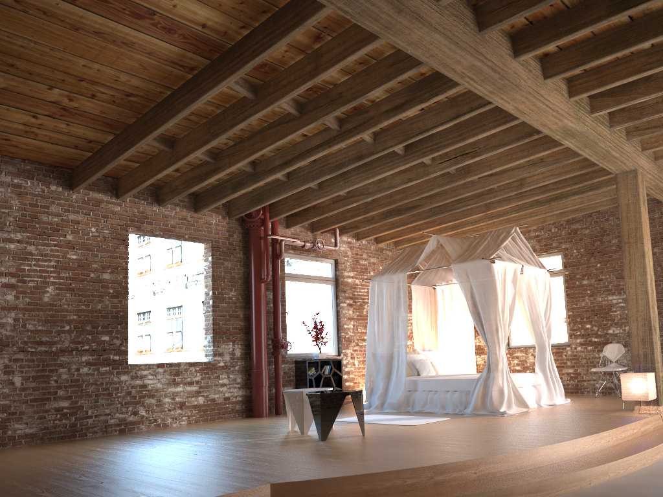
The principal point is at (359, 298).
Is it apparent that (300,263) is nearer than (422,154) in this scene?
No

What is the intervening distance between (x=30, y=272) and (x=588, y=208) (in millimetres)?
8945

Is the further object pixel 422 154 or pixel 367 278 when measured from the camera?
pixel 367 278

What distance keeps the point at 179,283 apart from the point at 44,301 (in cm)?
2357

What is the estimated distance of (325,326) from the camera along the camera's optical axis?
1036 cm

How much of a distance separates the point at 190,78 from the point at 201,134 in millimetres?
979

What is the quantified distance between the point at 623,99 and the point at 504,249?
329 cm

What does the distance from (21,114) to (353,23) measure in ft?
11.7

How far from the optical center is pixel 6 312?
6554 millimetres

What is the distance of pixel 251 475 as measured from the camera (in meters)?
4.23

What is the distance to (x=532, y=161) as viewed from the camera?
8029 mm

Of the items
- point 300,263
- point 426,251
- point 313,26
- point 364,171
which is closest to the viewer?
point 313,26

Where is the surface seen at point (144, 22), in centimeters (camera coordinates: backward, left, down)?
(-452, 172, -218)

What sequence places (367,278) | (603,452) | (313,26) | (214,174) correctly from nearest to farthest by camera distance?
(313,26) < (603,452) < (214,174) < (367,278)

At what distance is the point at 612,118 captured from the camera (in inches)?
265

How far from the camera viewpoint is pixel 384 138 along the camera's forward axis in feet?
22.3

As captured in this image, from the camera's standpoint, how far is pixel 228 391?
8615mm

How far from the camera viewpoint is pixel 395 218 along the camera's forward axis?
31.9 feet

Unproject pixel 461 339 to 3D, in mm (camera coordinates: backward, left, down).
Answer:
(-10150, -1805, 739)

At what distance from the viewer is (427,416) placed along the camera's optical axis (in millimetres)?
7803

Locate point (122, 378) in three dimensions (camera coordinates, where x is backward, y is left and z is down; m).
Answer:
(-7.46, 3.10, 1.05)

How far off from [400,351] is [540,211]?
3947mm

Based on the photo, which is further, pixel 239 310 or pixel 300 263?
pixel 300 263
